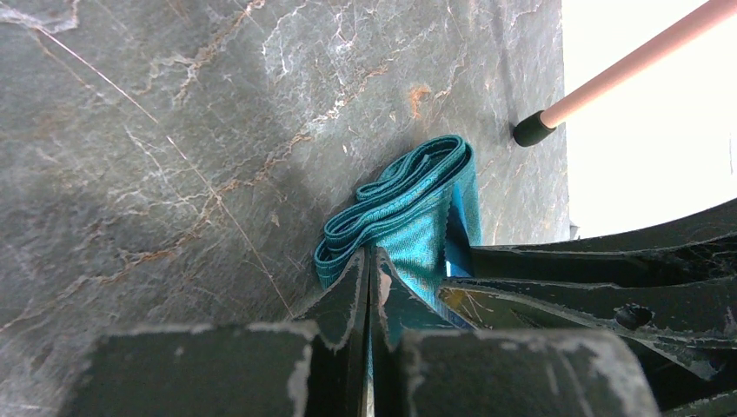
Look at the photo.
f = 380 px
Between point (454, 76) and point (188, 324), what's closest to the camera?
point (188, 324)
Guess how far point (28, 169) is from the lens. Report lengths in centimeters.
approximately 7.4 cm
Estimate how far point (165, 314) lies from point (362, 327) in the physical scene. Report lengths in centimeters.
approximately 5.5 cm
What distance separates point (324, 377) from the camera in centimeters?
approximately 4.2 cm
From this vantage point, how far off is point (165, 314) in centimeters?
approximately 9.7 cm
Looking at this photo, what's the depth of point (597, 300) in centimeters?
approximately 11.7 cm
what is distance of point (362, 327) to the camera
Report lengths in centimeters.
approximately 8.1 cm
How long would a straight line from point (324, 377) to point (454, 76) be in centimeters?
approximately 18.9 cm
